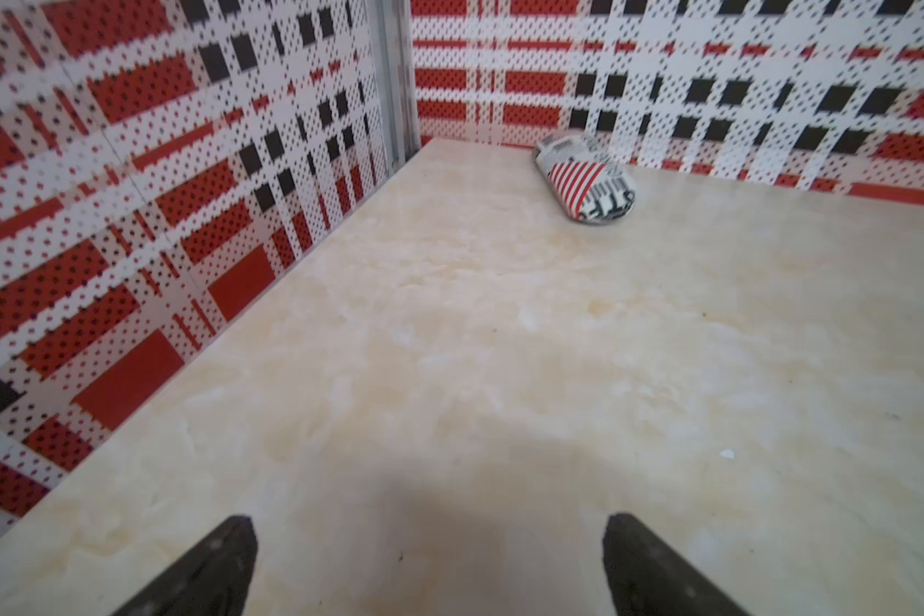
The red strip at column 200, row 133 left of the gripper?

Yes

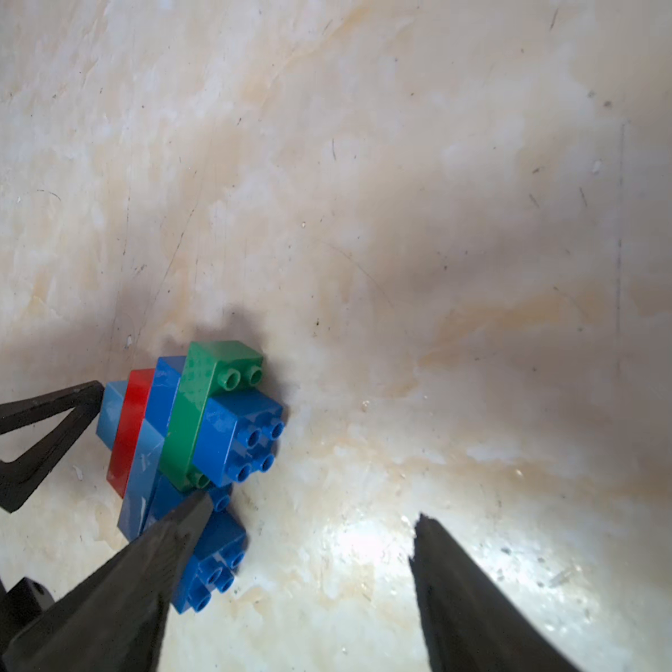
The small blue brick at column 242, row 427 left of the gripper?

Yes

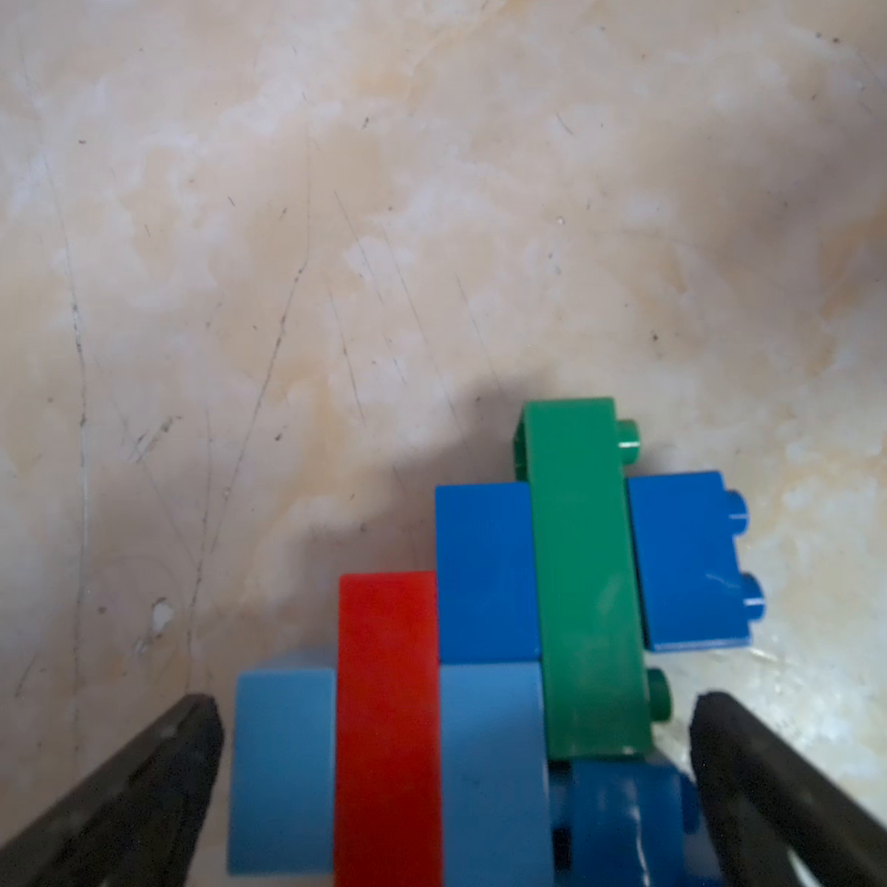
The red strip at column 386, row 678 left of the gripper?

Yes

